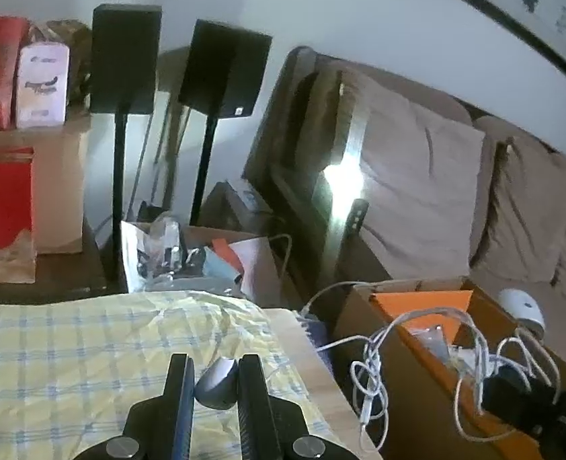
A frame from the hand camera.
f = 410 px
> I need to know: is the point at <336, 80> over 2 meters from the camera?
No.
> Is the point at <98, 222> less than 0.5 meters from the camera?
No.
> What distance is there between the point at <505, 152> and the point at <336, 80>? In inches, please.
27.2 inches.
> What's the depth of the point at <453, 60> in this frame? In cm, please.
133.0 centimeters.
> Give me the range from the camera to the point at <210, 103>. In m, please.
0.938 meters.
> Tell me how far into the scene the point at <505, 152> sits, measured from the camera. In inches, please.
50.7 inches.
